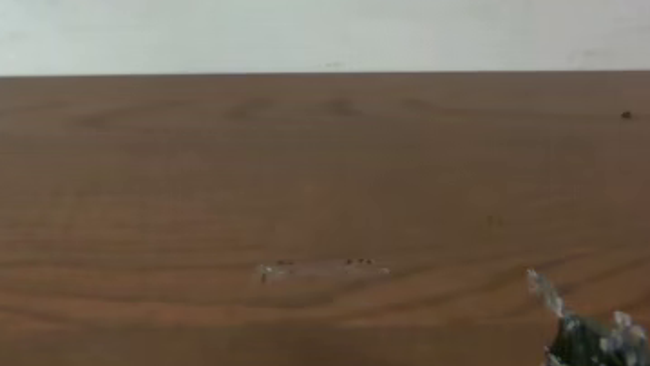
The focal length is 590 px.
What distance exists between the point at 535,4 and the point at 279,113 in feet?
0.947

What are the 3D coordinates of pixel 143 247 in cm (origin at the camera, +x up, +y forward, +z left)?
(-4.2, 37.1, 11.8)

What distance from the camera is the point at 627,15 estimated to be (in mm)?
641

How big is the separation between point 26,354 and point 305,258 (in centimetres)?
17.2

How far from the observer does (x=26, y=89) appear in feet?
1.805

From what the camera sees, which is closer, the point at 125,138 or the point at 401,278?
the point at 401,278

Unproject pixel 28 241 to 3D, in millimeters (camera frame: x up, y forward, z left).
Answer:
(-39, 364, 195)

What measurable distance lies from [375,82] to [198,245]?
0.306 metres

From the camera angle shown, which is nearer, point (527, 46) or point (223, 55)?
point (223, 55)

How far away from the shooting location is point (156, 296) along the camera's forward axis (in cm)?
33.5

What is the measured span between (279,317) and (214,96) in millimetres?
291

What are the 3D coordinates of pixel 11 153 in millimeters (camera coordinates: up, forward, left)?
(24, 450, 256)

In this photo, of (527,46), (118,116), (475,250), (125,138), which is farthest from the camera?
(527,46)

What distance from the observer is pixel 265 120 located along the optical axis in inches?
20.82

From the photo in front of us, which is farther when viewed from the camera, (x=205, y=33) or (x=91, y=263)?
(x=205, y=33)

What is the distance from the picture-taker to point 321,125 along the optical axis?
52.6cm

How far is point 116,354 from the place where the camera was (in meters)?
0.299

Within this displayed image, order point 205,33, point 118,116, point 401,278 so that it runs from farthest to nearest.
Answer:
1. point 205,33
2. point 118,116
3. point 401,278

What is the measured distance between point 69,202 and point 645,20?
1.949ft

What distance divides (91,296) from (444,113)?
0.361m

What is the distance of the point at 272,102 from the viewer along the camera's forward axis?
562mm

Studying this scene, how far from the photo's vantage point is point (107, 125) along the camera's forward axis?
499 millimetres

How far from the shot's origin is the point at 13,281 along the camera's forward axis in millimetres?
333
